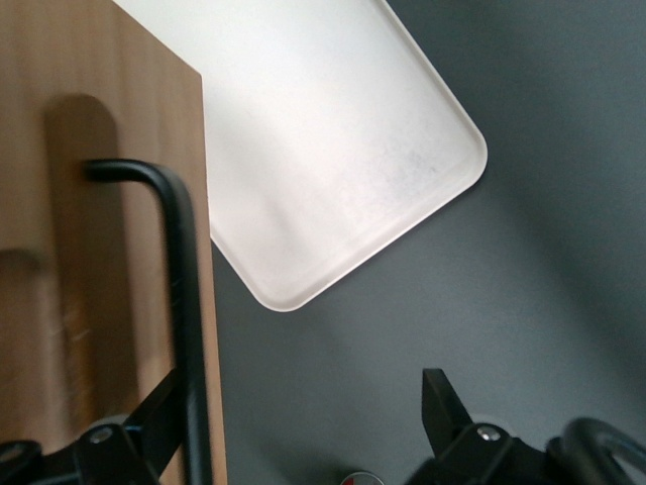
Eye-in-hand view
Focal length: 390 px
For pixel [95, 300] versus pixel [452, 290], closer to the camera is pixel [95, 300].
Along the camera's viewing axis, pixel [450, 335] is 0.389 meters out.
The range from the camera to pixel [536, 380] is 0.386 meters.
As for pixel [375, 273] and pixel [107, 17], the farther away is pixel [375, 273].
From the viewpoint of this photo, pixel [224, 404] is 0.422 meters away.
